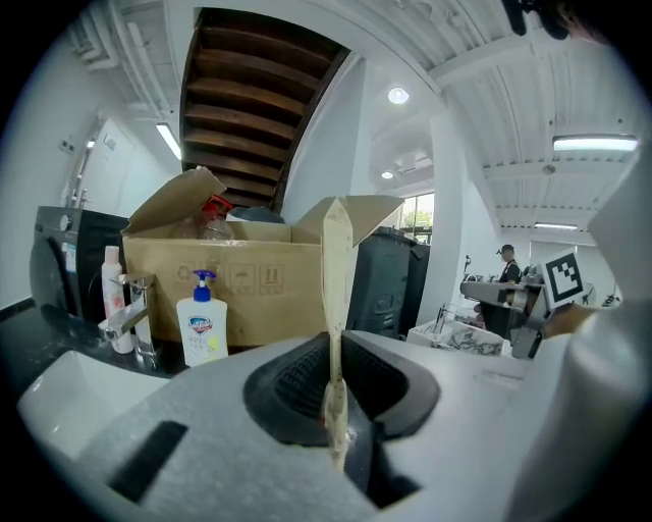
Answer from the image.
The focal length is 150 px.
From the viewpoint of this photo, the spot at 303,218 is 2.7 ft away.
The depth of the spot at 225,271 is 0.9 ft.
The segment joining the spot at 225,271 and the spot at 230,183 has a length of 6.5 ft.
